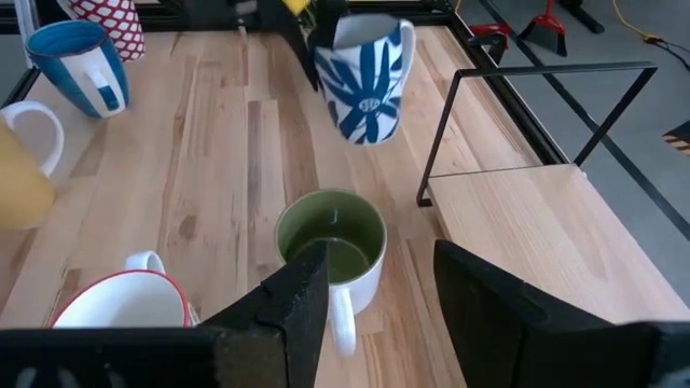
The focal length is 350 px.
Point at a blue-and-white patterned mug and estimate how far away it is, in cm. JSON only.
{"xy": [362, 69], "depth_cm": 30.0}
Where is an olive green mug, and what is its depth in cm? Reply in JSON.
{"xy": [331, 217], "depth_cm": 34.9}
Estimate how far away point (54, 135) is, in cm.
39.5
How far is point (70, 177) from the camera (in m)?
0.419
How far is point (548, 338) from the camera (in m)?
0.055
